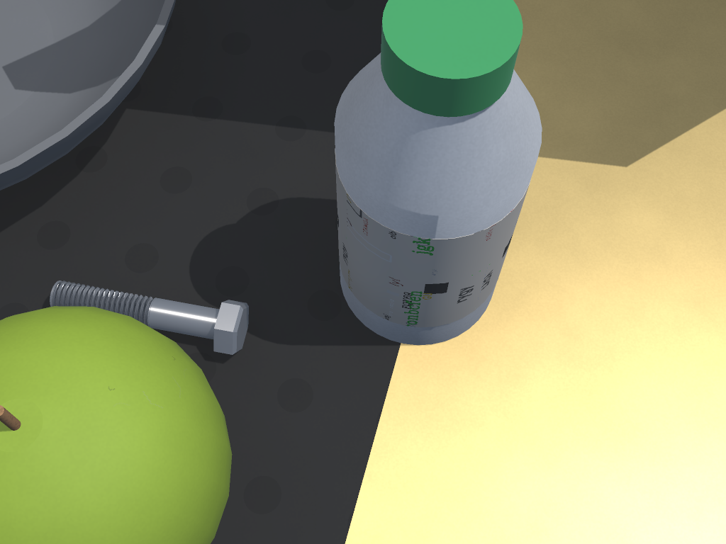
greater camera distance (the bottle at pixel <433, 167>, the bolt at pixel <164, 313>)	the bolt
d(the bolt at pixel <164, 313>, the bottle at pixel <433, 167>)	113 mm
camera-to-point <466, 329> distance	285 mm
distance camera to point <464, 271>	239 mm
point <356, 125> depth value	210 mm
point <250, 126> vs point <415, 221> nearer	point <415, 221>
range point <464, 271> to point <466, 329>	50 mm
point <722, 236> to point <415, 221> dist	143 mm
